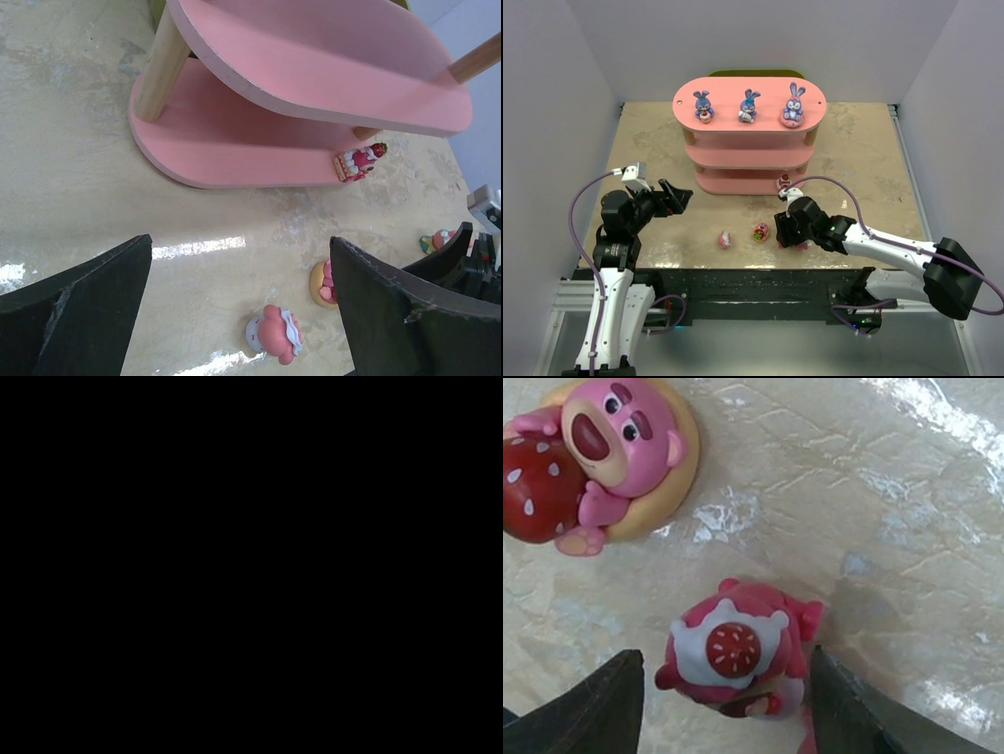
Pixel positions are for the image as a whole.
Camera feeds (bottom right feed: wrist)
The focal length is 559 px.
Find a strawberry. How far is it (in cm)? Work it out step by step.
Pixel: (531, 488)
Endpoints: (509, 534), (524, 436)
Size in pixels = sqrt((524 - 509)^2 + (534 - 436)^2) = 99 px
Real size: about 2.7 cm
Depth = focal length * real size / size in pixels = 559 * 2.7 / 99 = 15.2 cm
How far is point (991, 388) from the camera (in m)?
0.165
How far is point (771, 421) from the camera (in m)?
0.181
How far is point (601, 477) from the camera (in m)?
0.161
